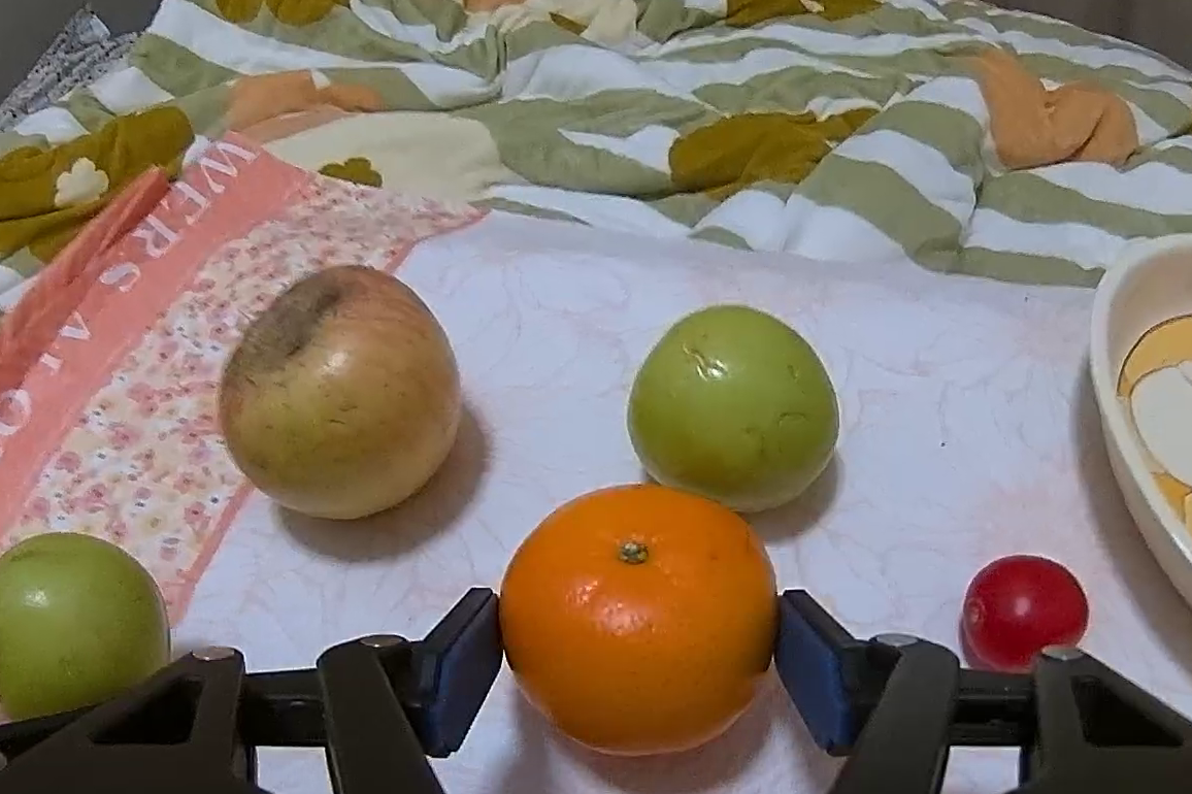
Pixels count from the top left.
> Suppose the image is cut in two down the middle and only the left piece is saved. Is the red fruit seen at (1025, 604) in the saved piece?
no
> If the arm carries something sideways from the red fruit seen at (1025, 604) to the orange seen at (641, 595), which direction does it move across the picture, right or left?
left
